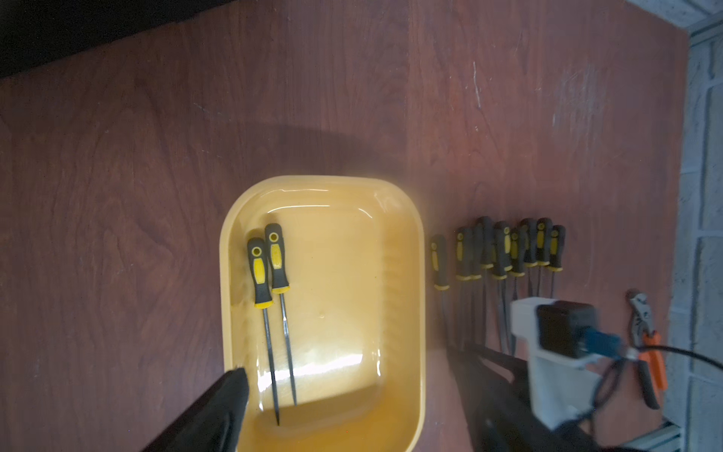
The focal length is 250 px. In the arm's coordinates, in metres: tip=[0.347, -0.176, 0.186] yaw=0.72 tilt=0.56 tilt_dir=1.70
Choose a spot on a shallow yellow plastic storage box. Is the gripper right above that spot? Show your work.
Shallow yellow plastic storage box: at (350, 222)
Going straight down, the gripper lands at: (300, 281)
Gap right in the picture ≈ 0.052 m
Gap up in the picture ≈ 0.057 m
Picture right, in the arm's axes = (cos(yaw), sin(yaw)) = (cos(0.72), sin(0.72)) = (0.752, 0.659)
Picture up, in the arm's axes = (-sin(yaw), cos(yaw)) = (-0.659, 0.752)
Move = gap right × picture right + gap up × picture up = 0.052 × (0.752, 0.659) + 0.057 × (-0.659, 0.752) = (0.002, 0.077) m
Goal = tip + move = (0.347, -0.176) + (0.002, 0.077) = (0.349, -0.099) m
Length of the move = √(0.002² + 0.077²) = 0.077 m
Lined up (within 0.02 m)? 0.077 ≥ 0.02, so no
